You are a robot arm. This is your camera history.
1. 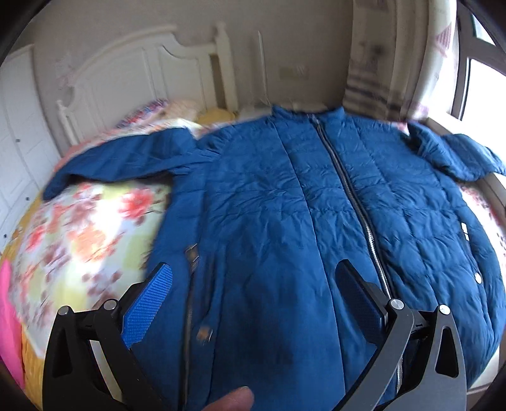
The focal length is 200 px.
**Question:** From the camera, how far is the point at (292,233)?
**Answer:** 20.2 cm

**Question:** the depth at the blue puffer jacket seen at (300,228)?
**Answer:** 20.6 cm

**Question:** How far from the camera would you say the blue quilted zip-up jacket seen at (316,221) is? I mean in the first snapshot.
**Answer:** 21.1 cm

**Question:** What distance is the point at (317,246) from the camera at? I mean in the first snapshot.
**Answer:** 18.9 cm

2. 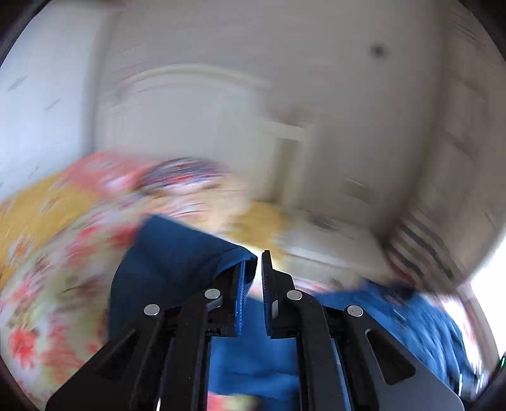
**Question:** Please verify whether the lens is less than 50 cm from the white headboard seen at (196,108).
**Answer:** no

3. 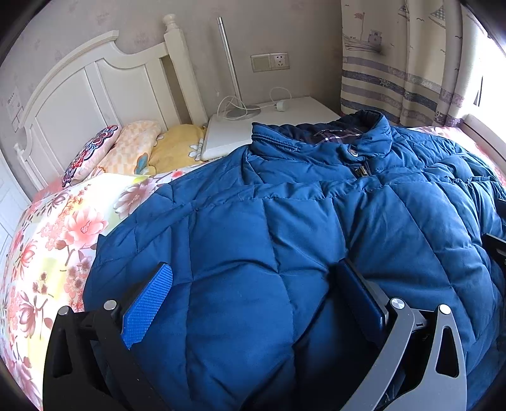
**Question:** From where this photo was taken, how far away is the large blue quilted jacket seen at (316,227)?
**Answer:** 11.1 cm

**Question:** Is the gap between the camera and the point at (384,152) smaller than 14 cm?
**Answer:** no

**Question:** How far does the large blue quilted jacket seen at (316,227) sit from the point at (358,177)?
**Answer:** 9.5 cm

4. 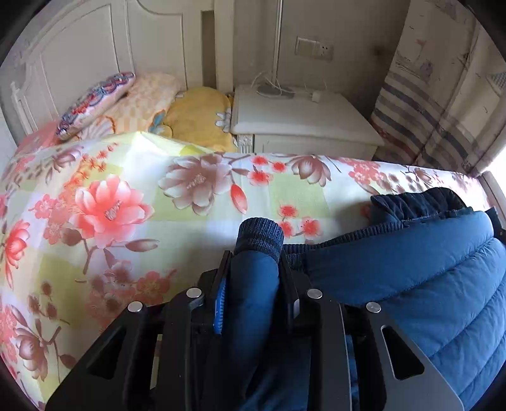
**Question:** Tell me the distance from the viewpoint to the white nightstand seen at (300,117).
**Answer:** 57.4 cm

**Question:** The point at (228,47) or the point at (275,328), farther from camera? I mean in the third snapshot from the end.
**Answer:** the point at (228,47)

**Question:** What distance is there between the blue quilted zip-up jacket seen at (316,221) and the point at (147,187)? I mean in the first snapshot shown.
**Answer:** 29.9 cm

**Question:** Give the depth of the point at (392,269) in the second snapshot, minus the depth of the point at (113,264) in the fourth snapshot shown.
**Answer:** 63.4 cm

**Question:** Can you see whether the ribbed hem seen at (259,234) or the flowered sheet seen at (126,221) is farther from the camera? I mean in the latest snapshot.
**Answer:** the flowered sheet

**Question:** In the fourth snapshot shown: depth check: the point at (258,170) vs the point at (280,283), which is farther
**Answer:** the point at (258,170)

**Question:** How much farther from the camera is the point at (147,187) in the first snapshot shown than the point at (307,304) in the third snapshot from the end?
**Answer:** 25.6 cm

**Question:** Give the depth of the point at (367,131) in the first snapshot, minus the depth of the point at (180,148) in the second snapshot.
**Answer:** -69.3 cm

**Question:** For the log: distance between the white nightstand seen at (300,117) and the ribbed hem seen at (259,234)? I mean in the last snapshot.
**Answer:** 57.8 cm

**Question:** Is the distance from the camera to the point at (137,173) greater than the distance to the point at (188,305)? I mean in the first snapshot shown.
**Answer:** yes

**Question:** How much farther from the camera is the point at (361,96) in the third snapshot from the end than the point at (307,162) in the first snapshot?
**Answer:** 46.6 cm

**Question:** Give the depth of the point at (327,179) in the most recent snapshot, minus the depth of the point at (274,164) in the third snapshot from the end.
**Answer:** -79.0 cm

